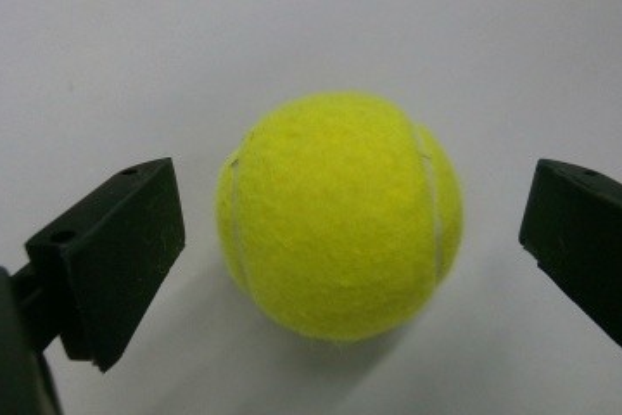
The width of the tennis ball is 2 inches.
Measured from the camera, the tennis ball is 3 inches away.
